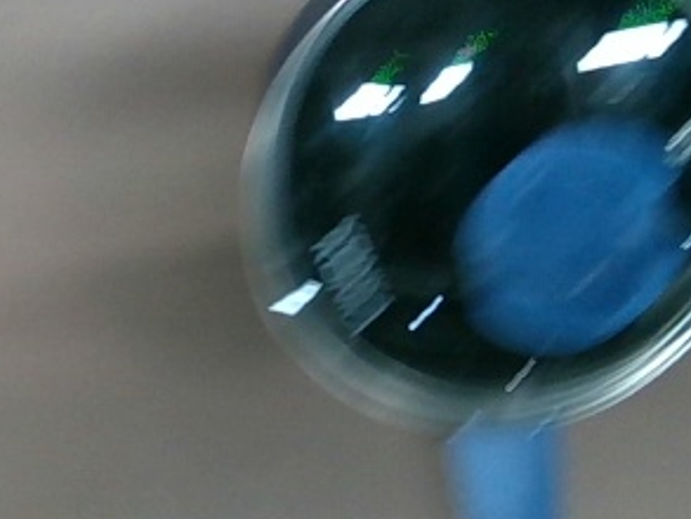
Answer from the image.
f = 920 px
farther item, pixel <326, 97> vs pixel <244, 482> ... pixel <244, 482>
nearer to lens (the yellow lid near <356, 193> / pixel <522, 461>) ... not found
